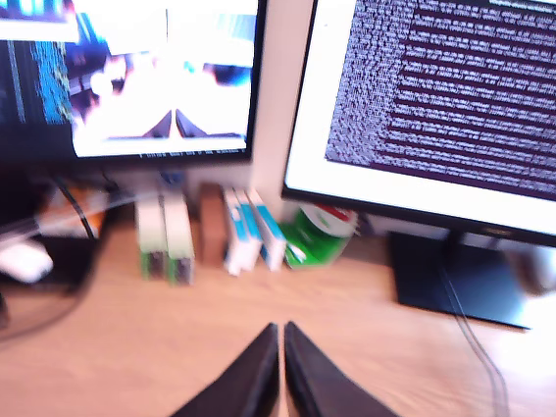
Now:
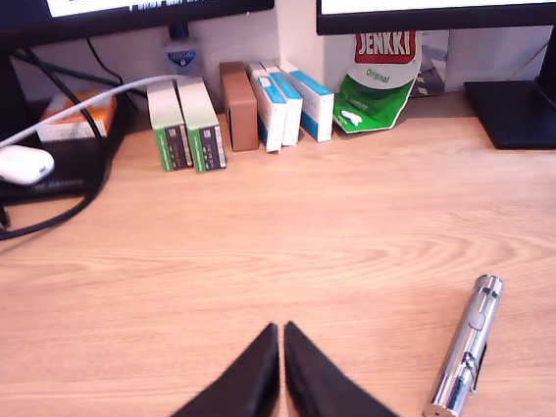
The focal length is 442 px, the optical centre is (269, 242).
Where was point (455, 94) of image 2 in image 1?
[381, 239]
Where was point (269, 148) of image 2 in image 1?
[230, 272]
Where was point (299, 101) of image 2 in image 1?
[259, 241]
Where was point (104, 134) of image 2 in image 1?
[96, 238]
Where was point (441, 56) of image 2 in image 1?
hidden
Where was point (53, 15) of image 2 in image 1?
[78, 155]
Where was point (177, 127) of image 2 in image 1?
[161, 253]
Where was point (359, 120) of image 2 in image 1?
[304, 257]
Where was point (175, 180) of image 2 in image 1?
[150, 290]
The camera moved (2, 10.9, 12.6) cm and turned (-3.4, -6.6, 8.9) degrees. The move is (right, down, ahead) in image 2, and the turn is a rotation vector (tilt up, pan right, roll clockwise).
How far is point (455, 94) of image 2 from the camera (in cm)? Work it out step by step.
Match in image 1: (381, 239)
Lens distortion: small
Corrected for the turn = (381, 239) rotated by (3.4, 6.6, -8.9) degrees = (433, 190)
Parallax in y = 190 - 94 = 96 px
Pixels from centre = 190 - 242 = -52 px
Depth = (focal length · move down - pixels from centre · move ahead) / parallax = (442 · 10.9 - (-52) · 12.6) / 96 = (4817.8 - (-655.2)) / 96 = 5473 / 96 = 57.0 cm
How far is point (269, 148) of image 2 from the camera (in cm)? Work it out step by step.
Match in image 1: (230, 272)
Lens distortion: small
Corrected for the turn = (230, 272) rotated by (3.4, 6.6, -8.9) degrees = (284, 247)
Parallax in y = 247 - 148 = 99 px
Pixels from centre = 247 - 242 = 5 px
Depth = (focal length · move down - pixels from centre · move ahead) / parallax = (442 · 10.9 - 5 · 12.6) / 99 = (4817.8 - 63) / 99 = 4754.8 / 99 = 48.0 cm
